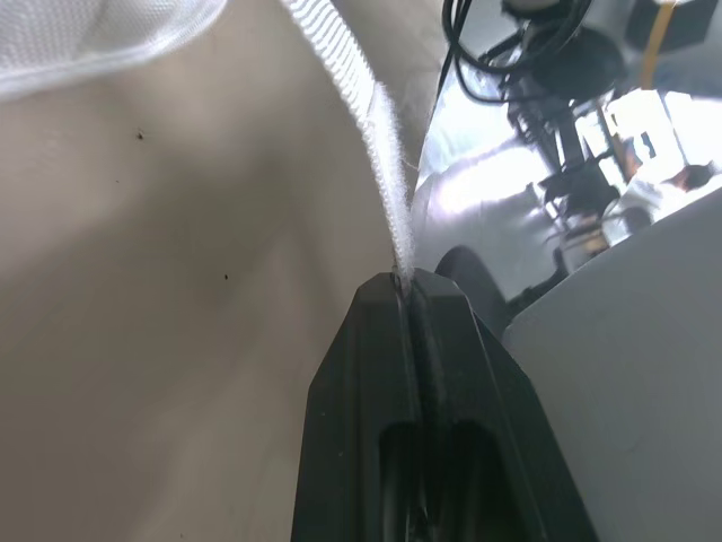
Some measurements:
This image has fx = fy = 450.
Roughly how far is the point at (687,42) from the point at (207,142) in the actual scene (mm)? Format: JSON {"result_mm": 279}
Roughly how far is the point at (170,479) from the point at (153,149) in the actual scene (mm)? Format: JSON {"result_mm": 93}
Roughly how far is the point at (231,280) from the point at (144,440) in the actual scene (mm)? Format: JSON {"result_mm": 52}
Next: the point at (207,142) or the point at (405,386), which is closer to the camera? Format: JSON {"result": "point at (405,386)"}
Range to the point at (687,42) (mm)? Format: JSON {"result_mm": 258}
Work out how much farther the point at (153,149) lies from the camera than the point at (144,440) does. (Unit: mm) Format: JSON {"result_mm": 30}
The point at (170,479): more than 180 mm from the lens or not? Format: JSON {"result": false}
